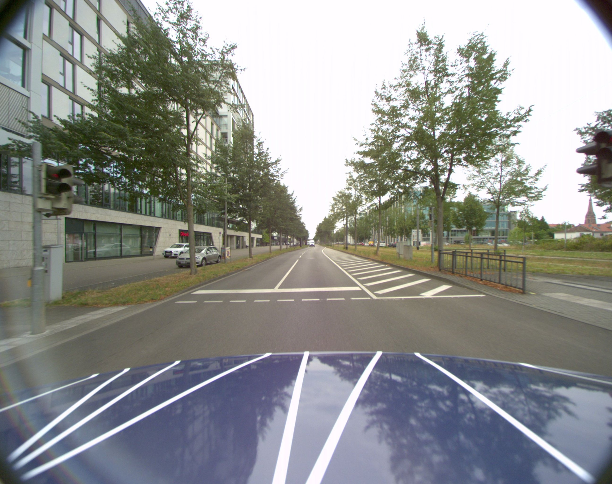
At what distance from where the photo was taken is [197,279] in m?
9.38

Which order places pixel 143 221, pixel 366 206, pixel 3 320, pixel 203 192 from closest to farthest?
pixel 3 320, pixel 203 192, pixel 143 221, pixel 366 206

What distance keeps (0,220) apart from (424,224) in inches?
2600

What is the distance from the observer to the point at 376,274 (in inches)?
399

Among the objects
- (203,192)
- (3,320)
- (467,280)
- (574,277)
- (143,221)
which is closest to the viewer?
(3,320)

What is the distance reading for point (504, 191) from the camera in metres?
17.4

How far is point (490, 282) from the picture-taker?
288 inches

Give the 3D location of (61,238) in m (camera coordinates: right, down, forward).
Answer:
(-18.41, -0.47, 16.12)

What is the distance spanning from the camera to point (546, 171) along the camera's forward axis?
17808mm

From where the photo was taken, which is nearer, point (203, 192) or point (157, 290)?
point (157, 290)

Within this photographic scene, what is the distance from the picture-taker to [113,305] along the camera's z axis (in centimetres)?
606

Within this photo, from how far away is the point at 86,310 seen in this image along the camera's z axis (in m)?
5.78

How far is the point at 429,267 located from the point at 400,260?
12.7 ft

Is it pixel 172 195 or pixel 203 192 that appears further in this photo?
pixel 203 192

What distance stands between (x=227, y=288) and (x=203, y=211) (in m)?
6.62

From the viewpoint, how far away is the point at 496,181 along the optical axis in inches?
822

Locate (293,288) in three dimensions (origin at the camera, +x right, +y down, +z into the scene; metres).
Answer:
(-0.52, 1.66, 8.01)

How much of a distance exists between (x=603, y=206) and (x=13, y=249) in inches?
1920

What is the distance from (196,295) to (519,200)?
2438 centimetres

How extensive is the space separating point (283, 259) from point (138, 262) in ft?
41.5

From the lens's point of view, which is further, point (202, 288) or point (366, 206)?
point (366, 206)

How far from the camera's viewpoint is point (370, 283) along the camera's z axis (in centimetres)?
818

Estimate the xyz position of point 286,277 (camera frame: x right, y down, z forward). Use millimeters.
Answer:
(-1022, 1637, 10765)
